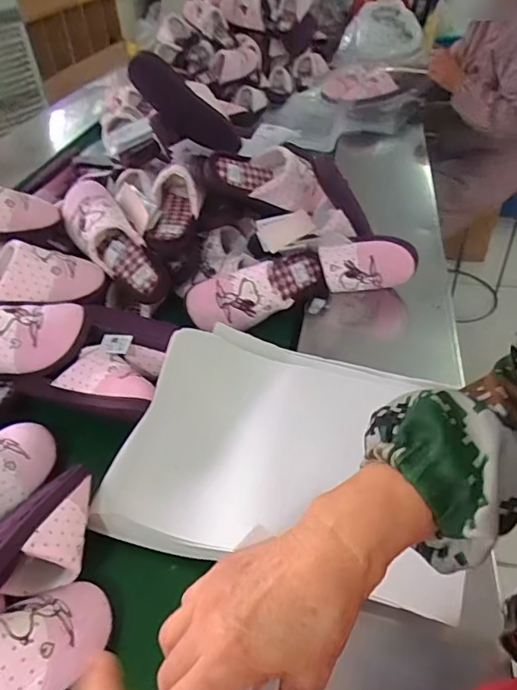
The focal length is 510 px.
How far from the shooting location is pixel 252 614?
250 millimetres

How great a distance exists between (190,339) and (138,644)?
1.176ft

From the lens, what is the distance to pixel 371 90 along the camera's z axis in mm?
1379

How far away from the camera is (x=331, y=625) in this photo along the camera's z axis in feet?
0.812

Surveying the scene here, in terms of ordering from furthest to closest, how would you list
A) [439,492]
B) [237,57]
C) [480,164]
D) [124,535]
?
1. [237,57]
2. [480,164]
3. [124,535]
4. [439,492]

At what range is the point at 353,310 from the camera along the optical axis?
2.893ft

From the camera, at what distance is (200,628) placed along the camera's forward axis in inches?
10.09

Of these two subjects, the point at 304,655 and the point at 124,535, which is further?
the point at 124,535

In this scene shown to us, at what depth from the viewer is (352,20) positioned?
5.702 ft

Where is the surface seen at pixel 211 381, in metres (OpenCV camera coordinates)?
(-0.062, 0.047, 0.668)

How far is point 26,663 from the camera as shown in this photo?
0.414 m

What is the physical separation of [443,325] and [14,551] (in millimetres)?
701

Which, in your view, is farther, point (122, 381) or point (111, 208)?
point (111, 208)

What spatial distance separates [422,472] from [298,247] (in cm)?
61.9

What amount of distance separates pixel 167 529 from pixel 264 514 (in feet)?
0.354

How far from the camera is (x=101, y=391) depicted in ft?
2.082

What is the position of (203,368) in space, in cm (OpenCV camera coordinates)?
(-7.3, 3.2, 67.2)

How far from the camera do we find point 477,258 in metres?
2.052

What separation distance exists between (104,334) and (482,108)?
1072 millimetres

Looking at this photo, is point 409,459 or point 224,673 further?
point 409,459

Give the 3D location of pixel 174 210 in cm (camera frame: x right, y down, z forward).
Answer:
(-15.1, -24.3, 91.5)

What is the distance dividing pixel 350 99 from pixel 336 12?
571mm

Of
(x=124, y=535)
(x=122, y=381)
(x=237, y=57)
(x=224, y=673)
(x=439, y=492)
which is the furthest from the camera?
(x=237, y=57)
